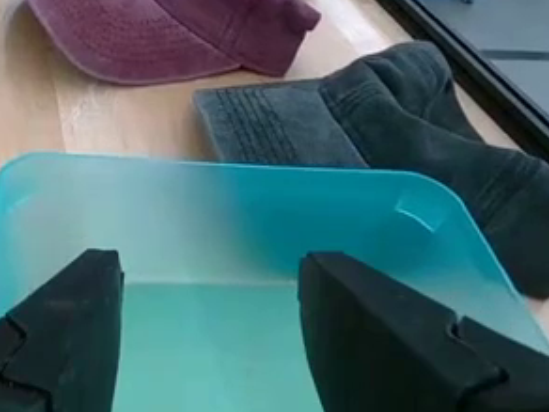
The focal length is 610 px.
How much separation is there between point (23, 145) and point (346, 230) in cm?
17.1

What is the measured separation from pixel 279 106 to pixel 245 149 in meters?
0.045

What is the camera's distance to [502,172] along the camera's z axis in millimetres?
319

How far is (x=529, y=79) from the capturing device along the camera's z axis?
2.453 metres

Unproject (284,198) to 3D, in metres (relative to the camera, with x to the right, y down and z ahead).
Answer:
(0.003, -0.003, 0.260)

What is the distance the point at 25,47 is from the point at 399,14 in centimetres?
32.0

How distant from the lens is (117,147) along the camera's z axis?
1.075 ft

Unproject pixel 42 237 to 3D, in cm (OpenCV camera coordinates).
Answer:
(-9.1, 1.3, 22.8)

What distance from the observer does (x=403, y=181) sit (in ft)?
0.883

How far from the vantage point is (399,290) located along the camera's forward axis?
9.0cm

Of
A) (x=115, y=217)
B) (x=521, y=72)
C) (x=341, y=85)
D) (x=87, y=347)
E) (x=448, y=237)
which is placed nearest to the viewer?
(x=87, y=347)

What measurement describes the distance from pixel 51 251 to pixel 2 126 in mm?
117

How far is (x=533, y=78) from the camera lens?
2.475 meters

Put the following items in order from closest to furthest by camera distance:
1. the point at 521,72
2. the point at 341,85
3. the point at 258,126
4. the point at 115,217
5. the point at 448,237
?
the point at 115,217 < the point at 448,237 < the point at 258,126 < the point at 341,85 < the point at 521,72

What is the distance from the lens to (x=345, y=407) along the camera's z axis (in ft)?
0.306

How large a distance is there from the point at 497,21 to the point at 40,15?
108.55 inches

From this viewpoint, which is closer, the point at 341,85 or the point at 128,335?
the point at 128,335

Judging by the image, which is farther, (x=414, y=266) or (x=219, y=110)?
(x=219, y=110)

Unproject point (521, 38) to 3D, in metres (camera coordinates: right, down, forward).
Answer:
(1.000, -0.699, 2.713)

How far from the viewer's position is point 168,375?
0.243 meters

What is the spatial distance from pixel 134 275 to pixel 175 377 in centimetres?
4.9

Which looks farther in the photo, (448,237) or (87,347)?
(448,237)

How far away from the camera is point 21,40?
1.232ft
